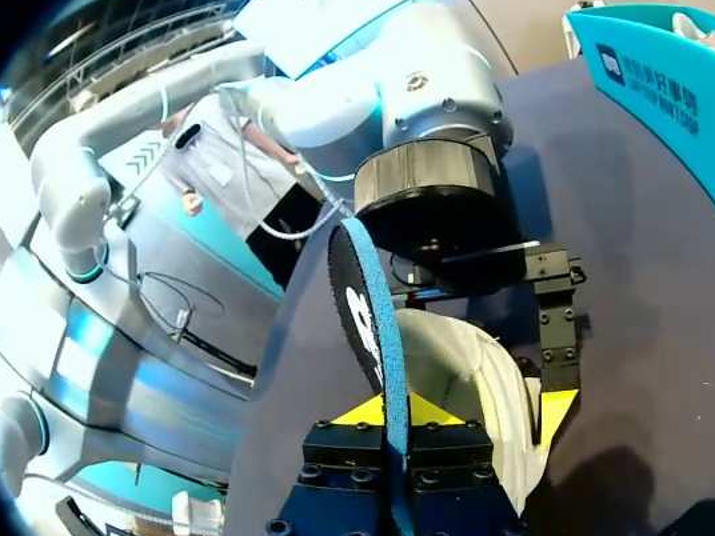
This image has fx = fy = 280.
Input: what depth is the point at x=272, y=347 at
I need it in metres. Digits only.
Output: 0.448
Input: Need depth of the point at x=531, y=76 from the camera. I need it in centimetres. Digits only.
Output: 41.8
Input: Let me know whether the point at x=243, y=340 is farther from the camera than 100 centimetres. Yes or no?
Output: yes
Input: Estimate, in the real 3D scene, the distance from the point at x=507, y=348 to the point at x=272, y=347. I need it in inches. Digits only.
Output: 14.8
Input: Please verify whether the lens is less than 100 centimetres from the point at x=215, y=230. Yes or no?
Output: no
